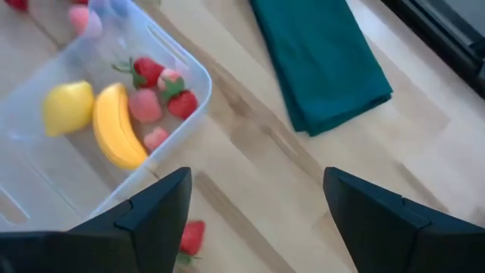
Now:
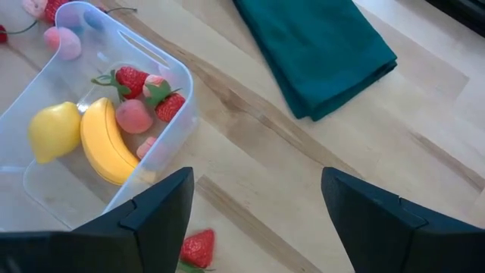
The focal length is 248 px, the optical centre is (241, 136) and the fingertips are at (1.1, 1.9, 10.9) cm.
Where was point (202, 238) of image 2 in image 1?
[193, 228]
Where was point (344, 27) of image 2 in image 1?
[350, 54]
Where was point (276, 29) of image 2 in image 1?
[289, 47]
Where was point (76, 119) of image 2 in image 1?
[91, 100]
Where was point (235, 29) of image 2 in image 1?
[251, 39]
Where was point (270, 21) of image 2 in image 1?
[285, 38]
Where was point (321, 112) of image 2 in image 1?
[319, 129]
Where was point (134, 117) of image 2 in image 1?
[146, 107]
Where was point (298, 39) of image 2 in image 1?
[308, 58]
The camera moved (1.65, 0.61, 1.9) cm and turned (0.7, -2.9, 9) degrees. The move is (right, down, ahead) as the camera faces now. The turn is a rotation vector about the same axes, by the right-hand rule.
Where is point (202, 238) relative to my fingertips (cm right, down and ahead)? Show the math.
In image 1: (193, 228)
Lens distortion: small
Corrected for the turn = (193, 228) rotated by (-0.7, 2.9, -9) degrees = (221, 236)
Disparity in x = 221 − 202 = 19 px
Pixels from centre = 221 − 241 = -20 px
Depth = (focal length × move right − pixels from centre × move ahead) ÷ disparity = (248 × 1.65 − (-20) × 1.9) ÷ 19 = (409.2 − (-38)) ÷ 19 = 447.2 ÷ 19 = 23.5 cm
Right of the camera = (x − centre x) × depth ÷ focal length = (202 − 241) × 23.5 ÷ 248 = -3.7 cm
Down from the camera = (y − centre y) × depth ÷ focal length = (238 − 136) × 23.5 ÷ 248 = 9.7 cm
Offset = (right, down, depth) − fingertips = (-3.7, 9.7, 23.5) − (1.1, 1.9, 10.9) = (-4.8, 7.8, 12.6) cm
Is that point where the fingertips would close? no
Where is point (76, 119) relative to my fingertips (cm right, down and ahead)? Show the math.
In image 1: (91, 100)
Lens distortion: small
Corrected for the turn = (91, 100) rotated by (-0.7, 2.9, -9) degrees = (104, 126)
Disparity in x = 104 − 76 = 28 px
Pixels from centre = 104 − 241 = -137 px
Depth = (focal length × move right − pixels from centre × move ahead) ÷ disparity = (248 × 1.65 − (-137) × 1.9) ÷ 28 = (409.2 − (-260.3)) ÷ 28 = 669.5 ÷ 28 = 23.9 cm
Right of the camera ≈ -16.1 cm
Down from the camera ≈ -1.7 cm
Offset = (right, down, depth) − fingertips = (-16.1, -1.7, 23.9) − (1.1, 1.9, 10.9) = (-17.2, -3.6, 13.0) cm
Is that point where the fingertips would close? no
